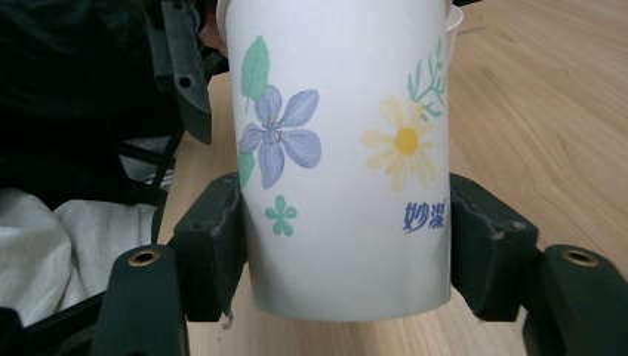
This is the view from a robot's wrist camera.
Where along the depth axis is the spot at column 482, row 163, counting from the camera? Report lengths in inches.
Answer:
10.2 in.
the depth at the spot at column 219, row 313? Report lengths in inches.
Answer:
2.8 in.
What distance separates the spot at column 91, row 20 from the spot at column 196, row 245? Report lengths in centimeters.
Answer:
27.1 cm.
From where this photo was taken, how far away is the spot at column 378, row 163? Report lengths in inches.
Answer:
2.8 in.
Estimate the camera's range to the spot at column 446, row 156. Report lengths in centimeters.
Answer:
8.2 cm.
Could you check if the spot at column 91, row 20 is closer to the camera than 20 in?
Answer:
Yes.
